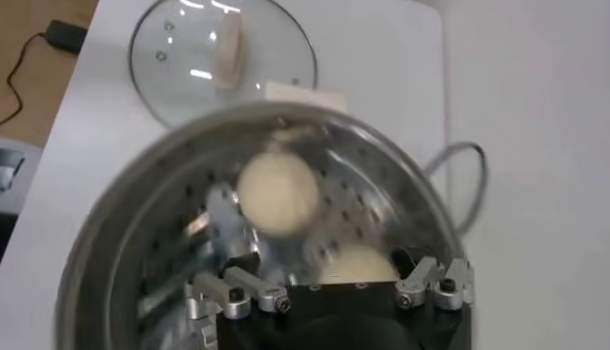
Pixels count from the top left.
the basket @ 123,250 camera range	244 mm
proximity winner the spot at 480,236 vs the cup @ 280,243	cup not found
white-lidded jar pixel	no white-lidded jar in this image
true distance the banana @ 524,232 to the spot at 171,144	not in frame
